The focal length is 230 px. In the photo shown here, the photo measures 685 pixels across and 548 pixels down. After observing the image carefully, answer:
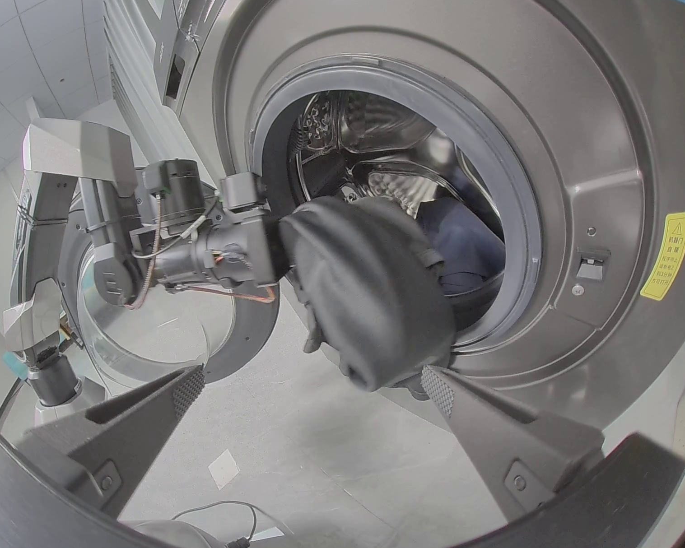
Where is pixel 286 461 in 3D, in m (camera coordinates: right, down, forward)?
(-0.119, 0.467, 0.484)

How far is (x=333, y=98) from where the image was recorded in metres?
0.423

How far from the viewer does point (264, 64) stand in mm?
148

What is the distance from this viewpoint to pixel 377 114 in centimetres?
40.9

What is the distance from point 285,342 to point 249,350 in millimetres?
398

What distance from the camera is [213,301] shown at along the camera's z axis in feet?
1.225

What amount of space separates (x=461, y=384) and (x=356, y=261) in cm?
9.1

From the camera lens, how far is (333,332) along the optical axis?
14.9 cm

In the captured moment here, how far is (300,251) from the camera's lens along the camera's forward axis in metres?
0.157

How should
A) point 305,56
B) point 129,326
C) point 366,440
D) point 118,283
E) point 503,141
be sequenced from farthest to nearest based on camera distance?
point 366,440 → point 129,326 → point 118,283 → point 305,56 → point 503,141

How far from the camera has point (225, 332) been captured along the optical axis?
0.403m

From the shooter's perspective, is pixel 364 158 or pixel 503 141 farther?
pixel 364 158

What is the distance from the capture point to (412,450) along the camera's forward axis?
434 mm

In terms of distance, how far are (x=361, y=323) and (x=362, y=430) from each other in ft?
1.632

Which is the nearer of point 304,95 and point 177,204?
point 304,95

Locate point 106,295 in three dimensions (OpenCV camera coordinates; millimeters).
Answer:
(-235, 29, 165)

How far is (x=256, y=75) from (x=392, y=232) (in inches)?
7.49

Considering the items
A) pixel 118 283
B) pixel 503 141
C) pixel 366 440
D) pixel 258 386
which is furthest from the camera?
pixel 258 386

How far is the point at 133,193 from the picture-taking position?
0.604 ft

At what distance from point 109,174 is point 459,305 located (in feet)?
1.387

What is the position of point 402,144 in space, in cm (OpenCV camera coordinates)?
(12.2, -24.8, 41.4)

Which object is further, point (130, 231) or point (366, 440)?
point (366, 440)

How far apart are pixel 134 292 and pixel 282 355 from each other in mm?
659
